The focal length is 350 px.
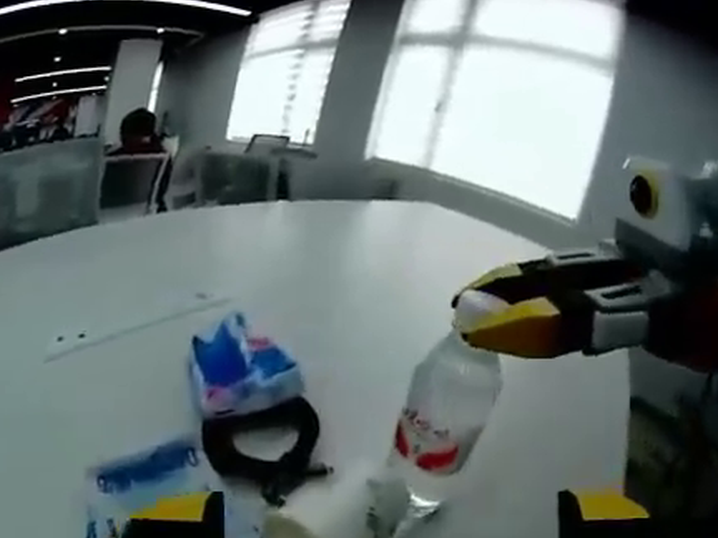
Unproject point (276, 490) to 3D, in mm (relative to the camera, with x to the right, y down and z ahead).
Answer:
(-67, 161, 222)

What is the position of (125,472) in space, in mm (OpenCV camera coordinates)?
(-187, 141, 193)

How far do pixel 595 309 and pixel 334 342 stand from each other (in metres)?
0.349

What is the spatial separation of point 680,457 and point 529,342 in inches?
80.13

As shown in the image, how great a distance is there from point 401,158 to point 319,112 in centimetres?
111.0

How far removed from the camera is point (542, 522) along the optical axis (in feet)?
0.697

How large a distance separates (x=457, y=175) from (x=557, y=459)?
239.6 cm

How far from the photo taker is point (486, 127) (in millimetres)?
2254

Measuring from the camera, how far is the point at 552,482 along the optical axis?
25.6 centimetres

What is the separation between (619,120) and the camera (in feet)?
5.024

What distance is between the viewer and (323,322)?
0.490 m

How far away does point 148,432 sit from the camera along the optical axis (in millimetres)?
255

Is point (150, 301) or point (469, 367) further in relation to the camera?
point (150, 301)

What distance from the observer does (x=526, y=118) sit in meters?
2.041

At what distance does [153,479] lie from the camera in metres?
0.199

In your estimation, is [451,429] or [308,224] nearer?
[451,429]

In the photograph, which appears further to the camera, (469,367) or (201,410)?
(201,410)

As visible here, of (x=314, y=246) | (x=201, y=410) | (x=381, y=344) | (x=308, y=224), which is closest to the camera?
(x=201, y=410)

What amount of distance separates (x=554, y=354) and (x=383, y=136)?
9.728 ft

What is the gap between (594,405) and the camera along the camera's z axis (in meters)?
0.381

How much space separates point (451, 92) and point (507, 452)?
2.659 meters

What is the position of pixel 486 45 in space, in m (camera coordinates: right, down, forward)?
(0.852, -1.721, 2.131)

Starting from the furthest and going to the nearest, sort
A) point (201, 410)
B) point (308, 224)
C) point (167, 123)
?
1. point (167, 123)
2. point (308, 224)
3. point (201, 410)
